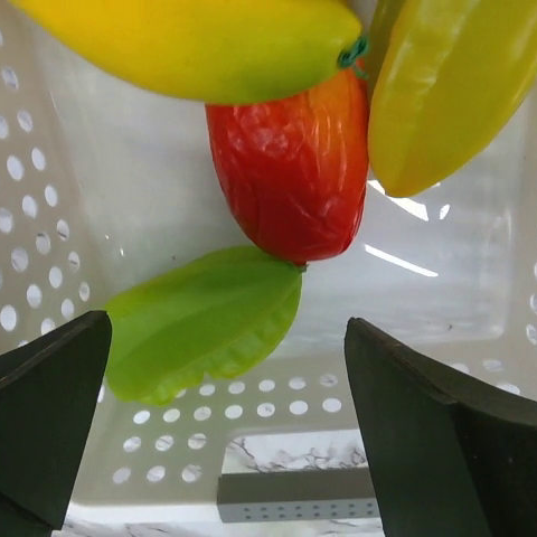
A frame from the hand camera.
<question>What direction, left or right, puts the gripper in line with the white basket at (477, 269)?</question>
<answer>right</answer>
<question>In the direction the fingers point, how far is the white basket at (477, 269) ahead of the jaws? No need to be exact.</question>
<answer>approximately 5 cm</answer>
